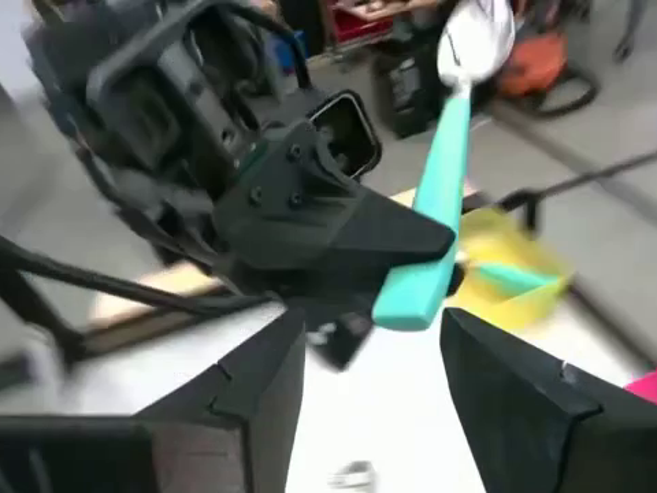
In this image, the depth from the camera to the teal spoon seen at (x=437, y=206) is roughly 15.2 cm.
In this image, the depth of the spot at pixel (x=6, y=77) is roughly 442.3 cm.
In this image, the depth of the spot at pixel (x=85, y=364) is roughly 70.9 cm.
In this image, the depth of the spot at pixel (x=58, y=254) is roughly 273.5 cm.
